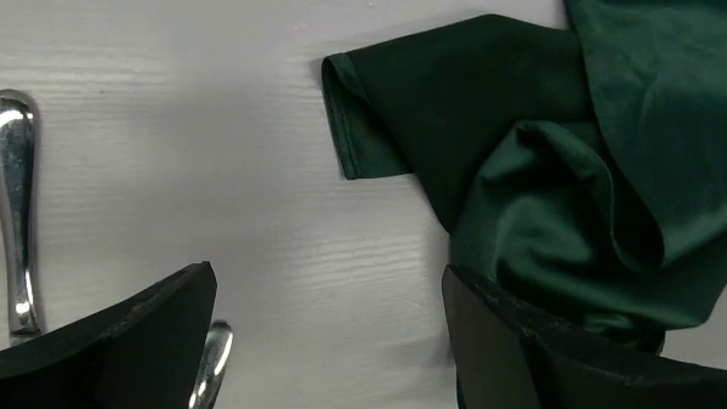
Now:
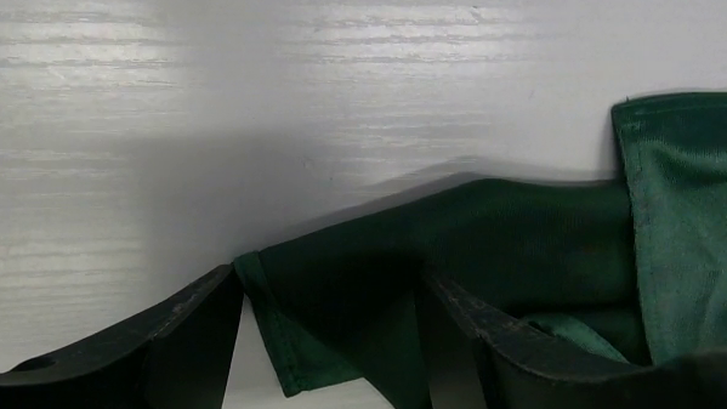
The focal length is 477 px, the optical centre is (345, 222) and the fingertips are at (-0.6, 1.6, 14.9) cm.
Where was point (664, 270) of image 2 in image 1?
[608, 88]
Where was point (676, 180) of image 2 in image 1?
[610, 27]
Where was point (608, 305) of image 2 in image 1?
[575, 118]
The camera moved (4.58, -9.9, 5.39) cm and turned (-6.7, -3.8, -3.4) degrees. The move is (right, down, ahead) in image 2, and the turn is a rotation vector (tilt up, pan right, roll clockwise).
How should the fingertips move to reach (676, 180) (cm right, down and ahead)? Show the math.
Same point in image 1: (610, 27)
Lens distortion: small
Corrected for the turn = (610, 27) rotated by (6.7, 3.8, 3.4) degrees = (684, -33)
Disparity in y = -33 - 180 = -213 px
Pixels from centre = -33 - 222 = -255 px
Depth = (focal length * move down - pixels from centre * move ahead) / disparity = (477 * (-9.9) - (-255) * 5.39) / (-213) = (-4722.3 - (-1374.45)) / (-213) = -3347.85 / (-213) = 15.7 cm
Right of the camera ~ 11.1 cm
Down from the camera ~ -1.4 cm
From the fingertips = (right, down, depth) - fingertips = (11.1, -1.4, 15.7) - (-0.6, 1.6, 14.9) = (11.7, -3.0, 0.8) cm
Between the fingers? no
